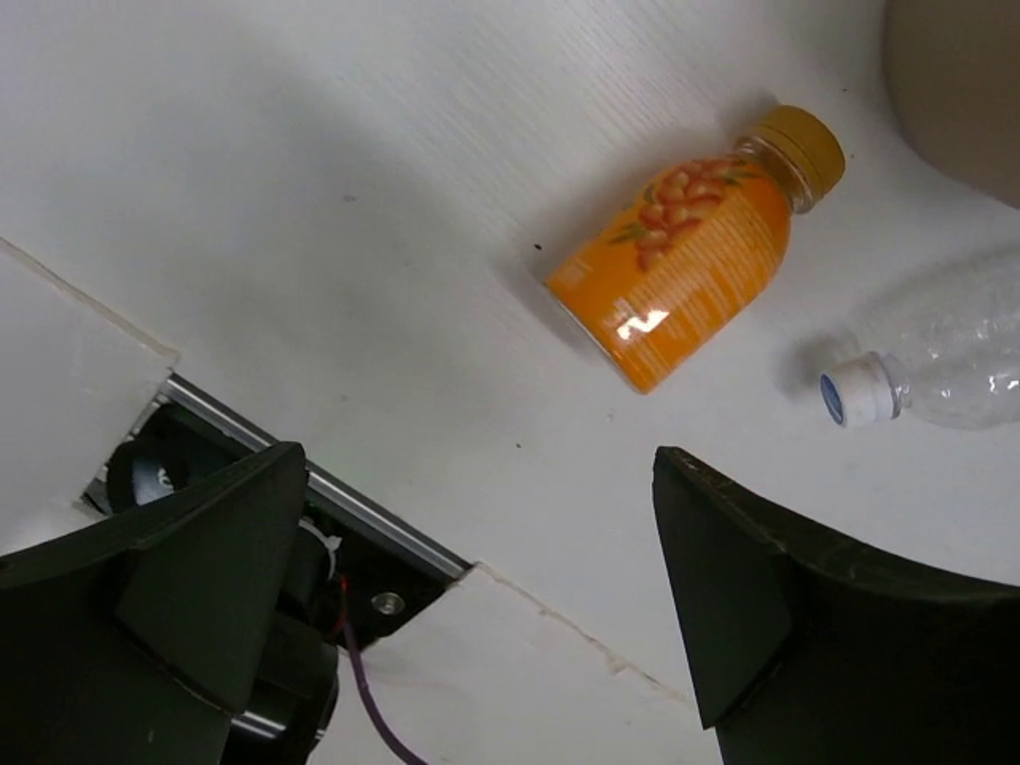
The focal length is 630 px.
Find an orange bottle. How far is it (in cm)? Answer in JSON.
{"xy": [698, 239], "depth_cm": 22.9}
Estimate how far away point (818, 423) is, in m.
0.335
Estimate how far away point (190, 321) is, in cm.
30.8
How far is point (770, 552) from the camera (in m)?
0.085
